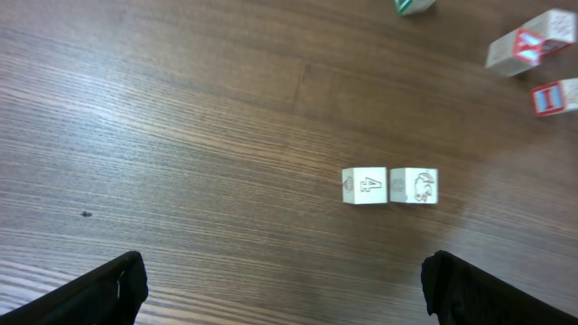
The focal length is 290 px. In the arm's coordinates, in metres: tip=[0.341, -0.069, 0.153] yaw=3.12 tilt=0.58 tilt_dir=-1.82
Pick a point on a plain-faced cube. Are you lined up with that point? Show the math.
Plain-faced cube: at (515, 54)
Where the gripper would land: (259, 221)
Gap right in the picture ≈ 0.236 m
Gap up in the picture ≈ 0.157 m
Picture right, in the arm's axes = (cos(yaw), sin(yaw)) = (cos(3.12), sin(3.12)) = (-1.000, 0.022)
Picture up, in the arm's axes = (-sin(yaw), cos(yaw)) = (-0.022, -1.000)
Move = gap right · picture right + gap up · picture up = 0.236 · (-1.000, 0.022) + 0.157 · (-0.022, -1.000) = (-0.239, -0.152) m
New position = tip + move = (0.341, -0.069) + (-0.239, -0.152) = (0.102, -0.221) m
Length of the move = √((-0.239)² + (-0.152)²) = 0.283 m
Lined up (within 0.02 m)? 0.283 ≥ 0.02, so no
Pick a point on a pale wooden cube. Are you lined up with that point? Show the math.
Pale wooden cube: at (553, 23)
Where the gripper would land: (259, 221)
Gap right in the picture ≈ 0.279 m
Gap up in the picture ≈ 0.192 m
Picture right, in the arm's axes = (cos(yaw), sin(yaw)) = (cos(3.12), sin(3.12)) = (-1.000, 0.022)
Picture up, in the arm's axes = (-sin(yaw), cos(yaw)) = (-0.022, -1.000)
Move = gap right · picture right + gap up · picture up = 0.279 · (-1.000, 0.022) + 0.192 · (-0.022, -1.000) = (-0.283, -0.186) m
New position = tip + move = (0.341, -0.069) + (-0.283, -0.186) = (0.058, -0.255) m
Length of the move = √((-0.283)² + (-0.186)²) = 0.339 m
Lined up (within 0.02 m)? 0.339 ≥ 0.02, so no
